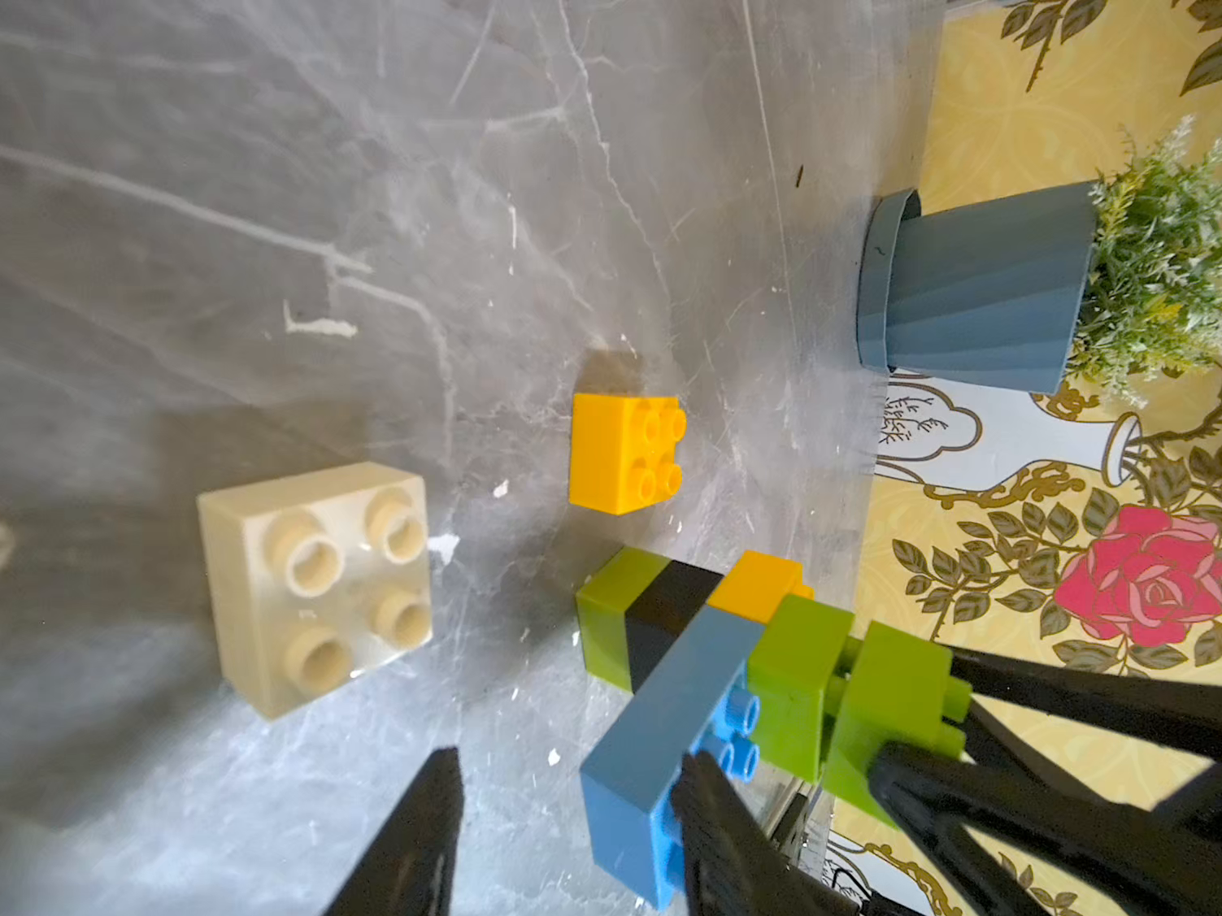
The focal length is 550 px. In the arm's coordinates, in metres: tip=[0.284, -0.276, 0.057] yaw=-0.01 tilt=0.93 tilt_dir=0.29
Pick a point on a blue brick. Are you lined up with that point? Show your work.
Blue brick: pixel (691, 709)
Spot straight below the gripper: (391, 678)
Offset right in the image ~ 0.049 m
Offset up in the image ~ -0.012 m
Image right, in the arm's axes = (cos(yaw), sin(yaw)) = (cos(-0.01), sin(-0.01)) = (1.000, -0.010)
Image up, in the arm's axes = (-sin(yaw), cos(yaw)) = (0.010, 1.000)
Move = offset right * image right + offset up * image up = 0.049 * (1.000, -0.010) + (-0.012) * (0.010, 1.000) = (0.049, -0.012) m
Goal = tip + move = (0.284, -0.276) + (0.049, -0.012) = (0.333, -0.288) m
Length of the move = sqrt(0.049**2 + (-0.012)**2) = 0.050 m
Lined up (within 0.02 m)? 0.050 >= 0.02, so no
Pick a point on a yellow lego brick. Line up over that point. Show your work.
Yellow lego brick: pixel (626, 431)
Spot straight below the gripper: (391, 678)
Offset right in the image ~ 0.066 m
Offset up in the image ~ 0.048 m
Image right, in the arm's axes = (cos(yaw), sin(yaw)) = (cos(-0.01), sin(-0.01)) = (1.000, -0.010)
Image up, in the arm's axes = (-sin(yaw), cos(yaw)) = (0.010, 1.000)
Move = offset right * image right + offset up * image up = 0.066 * (1.000, -0.010) + 0.048 * (0.010, 1.000) = (0.066, 0.047) m
Goal = tip + move = (0.284, -0.276) + (0.066, 0.047) = (0.350, -0.229) m
Length of the move = sqrt(0.066**2 + 0.047**2) = 0.081 m
Already lined up (within 0.02 m)? 0.081 >= 0.02, so no
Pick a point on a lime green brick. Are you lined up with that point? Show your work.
Lime green brick: pixel (620, 580)
Spot straight below the gripper: (391, 678)
Offset right in the image ~ 0.082 m
Offset up in the image ~ -0.002 m
Image right, in the arm's axes = (cos(yaw), sin(yaw)) = (cos(-0.01), sin(-0.01)) = (1.000, -0.010)
Image up, in the arm's axes = (-sin(yaw), cos(yaw)) = (0.010, 1.000)
Move = offset right * image right + offset up * image up = 0.082 * (1.000, -0.010) + (-0.002) * (0.010, 1.000) = (0.082, -0.003) m
Goal = tip + move = (0.284, -0.276) + (0.082, -0.003) = (0.366, -0.279) m
Length of the move = sqrt(0.082**2 + (-0.003)**2) = 0.082 m
Lined up (within 0.02 m)? 0.082 >= 0.02, so no
